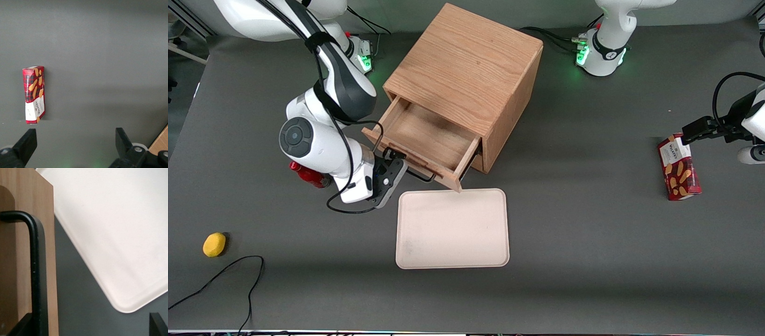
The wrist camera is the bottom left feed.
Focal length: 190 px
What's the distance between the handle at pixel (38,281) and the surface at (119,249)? Close to 27.8 centimeters.
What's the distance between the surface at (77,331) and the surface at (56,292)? Close to 21.8 centimeters.
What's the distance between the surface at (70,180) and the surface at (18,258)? Close to 30.7 centimeters.
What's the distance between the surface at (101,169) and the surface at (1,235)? Close to 32.3 centimeters.
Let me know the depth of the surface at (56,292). Somewhere near 24.2 centimeters.
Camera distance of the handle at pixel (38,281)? It's about 14.5 centimeters away.
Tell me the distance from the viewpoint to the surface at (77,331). Estimated at 42.0 centimeters.
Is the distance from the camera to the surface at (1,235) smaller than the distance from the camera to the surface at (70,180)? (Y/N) Y
